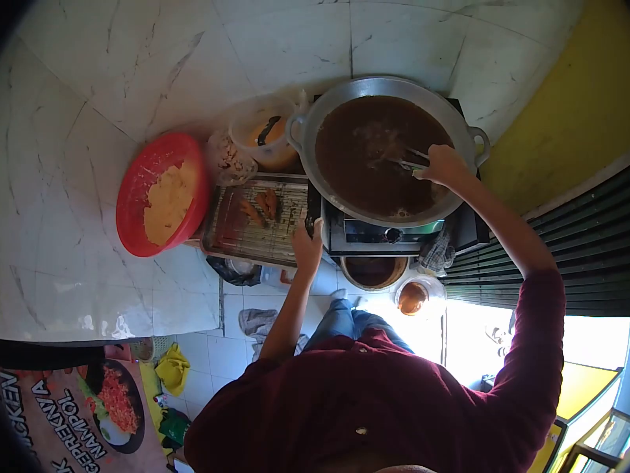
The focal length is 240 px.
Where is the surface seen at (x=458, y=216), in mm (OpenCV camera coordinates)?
(403, -54, 597)

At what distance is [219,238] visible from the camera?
30.37 inches

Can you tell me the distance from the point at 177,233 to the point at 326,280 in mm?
910

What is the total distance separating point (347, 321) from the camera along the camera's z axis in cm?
81.6

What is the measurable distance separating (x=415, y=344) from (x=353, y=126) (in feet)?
4.026

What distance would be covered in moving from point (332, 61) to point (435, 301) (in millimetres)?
1292

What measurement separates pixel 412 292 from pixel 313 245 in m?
1.016

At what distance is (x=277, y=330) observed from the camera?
1.445 feet

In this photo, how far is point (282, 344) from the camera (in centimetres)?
42.3

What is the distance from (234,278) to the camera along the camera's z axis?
1304 mm

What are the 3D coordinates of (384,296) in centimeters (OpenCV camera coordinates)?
(39.4, 34.6, 131.7)

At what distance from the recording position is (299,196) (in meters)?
0.758

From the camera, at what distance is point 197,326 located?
1.194 m

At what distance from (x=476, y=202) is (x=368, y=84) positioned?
0.445 meters

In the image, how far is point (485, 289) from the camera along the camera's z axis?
740 millimetres

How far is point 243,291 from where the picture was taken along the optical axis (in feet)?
4.789

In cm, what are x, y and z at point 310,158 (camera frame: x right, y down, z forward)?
(-1.2, -18.2, 55.0)

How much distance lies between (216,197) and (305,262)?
1.540 feet
